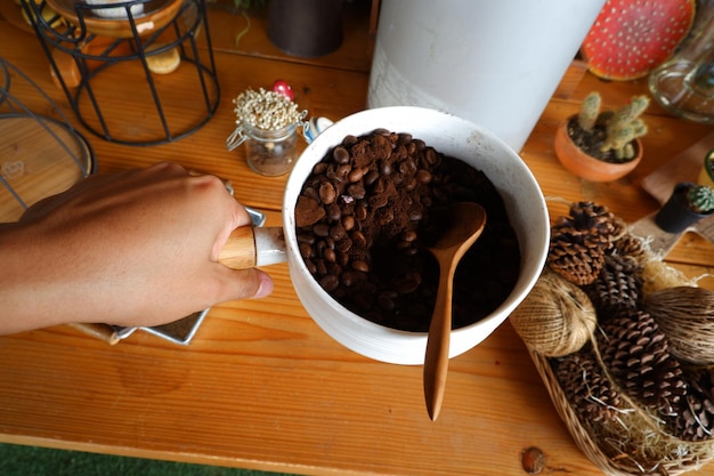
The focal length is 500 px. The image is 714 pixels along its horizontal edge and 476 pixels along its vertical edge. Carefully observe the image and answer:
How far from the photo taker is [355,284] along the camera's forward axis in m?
0.32

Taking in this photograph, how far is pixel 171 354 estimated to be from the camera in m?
0.43

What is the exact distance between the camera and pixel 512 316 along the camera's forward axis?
43cm

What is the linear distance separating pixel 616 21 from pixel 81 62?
62cm

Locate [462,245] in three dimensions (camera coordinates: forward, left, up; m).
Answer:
(0.31, -0.07, -0.01)

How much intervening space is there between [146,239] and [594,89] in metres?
0.57

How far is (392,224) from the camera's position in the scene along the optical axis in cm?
35

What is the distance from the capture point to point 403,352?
0.28 meters

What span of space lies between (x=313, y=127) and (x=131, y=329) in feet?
0.79

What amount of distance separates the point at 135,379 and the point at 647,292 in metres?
0.45

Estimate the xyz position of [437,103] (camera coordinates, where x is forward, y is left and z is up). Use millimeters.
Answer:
(456, -73, 123)

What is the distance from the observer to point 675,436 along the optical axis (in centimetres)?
37

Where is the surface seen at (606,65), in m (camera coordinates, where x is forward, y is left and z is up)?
(0.63, -0.32, 0.22)

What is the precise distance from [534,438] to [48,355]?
0.42m

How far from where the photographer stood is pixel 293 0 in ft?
1.84

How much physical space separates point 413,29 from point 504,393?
32 cm

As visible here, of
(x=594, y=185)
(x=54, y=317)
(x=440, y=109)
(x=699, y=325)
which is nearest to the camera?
(x=54, y=317)

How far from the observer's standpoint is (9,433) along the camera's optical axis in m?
0.39

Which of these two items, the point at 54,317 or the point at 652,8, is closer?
the point at 54,317

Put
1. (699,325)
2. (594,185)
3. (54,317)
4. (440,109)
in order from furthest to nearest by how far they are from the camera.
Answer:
1. (594,185)
2. (440,109)
3. (699,325)
4. (54,317)

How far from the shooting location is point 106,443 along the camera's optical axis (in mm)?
397

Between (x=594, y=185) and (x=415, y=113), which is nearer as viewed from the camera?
(x=415, y=113)

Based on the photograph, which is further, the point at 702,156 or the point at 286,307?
the point at 702,156
